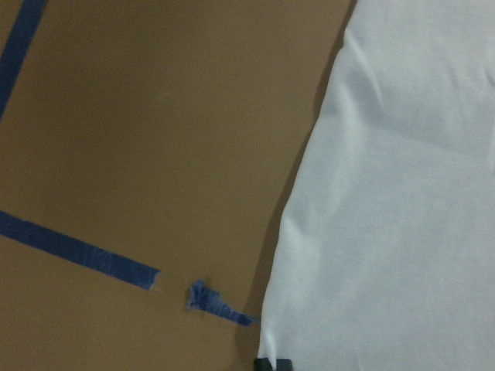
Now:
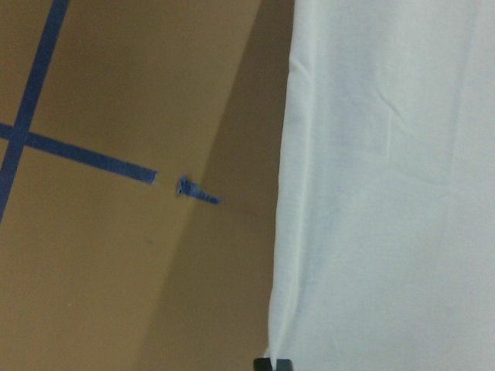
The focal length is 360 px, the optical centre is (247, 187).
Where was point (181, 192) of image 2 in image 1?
[193, 305]
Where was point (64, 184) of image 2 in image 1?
[18, 282]
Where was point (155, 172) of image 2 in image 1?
[154, 272]
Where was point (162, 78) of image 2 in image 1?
[175, 129]
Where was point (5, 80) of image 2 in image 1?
out of view
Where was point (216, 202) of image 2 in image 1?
[247, 322]
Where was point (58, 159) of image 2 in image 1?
[12, 244]
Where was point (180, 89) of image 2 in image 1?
[201, 146]
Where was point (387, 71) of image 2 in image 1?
out of view
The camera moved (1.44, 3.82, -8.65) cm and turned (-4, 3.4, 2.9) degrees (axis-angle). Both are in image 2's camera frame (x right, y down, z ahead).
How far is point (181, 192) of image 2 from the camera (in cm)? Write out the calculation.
Same point in image 1: (193, 305)
Lens distortion: small
Corrected for the turn = (193, 305) rotated by (4, -3.4, -2.9) degrees = (178, 282)
Parallax in y = 282 - 192 = 90 px
Pixels from centre = 282 - 187 = 95 px
Depth = (focal length · move down - pixels from centre · move ahead) / parallax = (360 · 3.82 - 95 · (-8.65)) / 90 = (1375.2 - (-821.75)) / 90 = 2196.95 / 90 = 24.4 cm
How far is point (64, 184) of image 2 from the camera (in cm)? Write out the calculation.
Same point in image 1: (18, 282)
Lens distortion: small
Corrected for the turn = (18, 282) rotated by (4, -3.4, -2.9) degrees = (-4, 271)
Parallax in y = 271 - 184 = 87 px
Pixels from centre = 271 - 187 = 84 px
Depth = (focal length · move down - pixels from centre · move ahead) / parallax = (360 · 3.82 - 84 · (-8.65)) / 87 = (1375.2 - (-726.6)) / 87 = 2101.8 / 87 = 24.2 cm
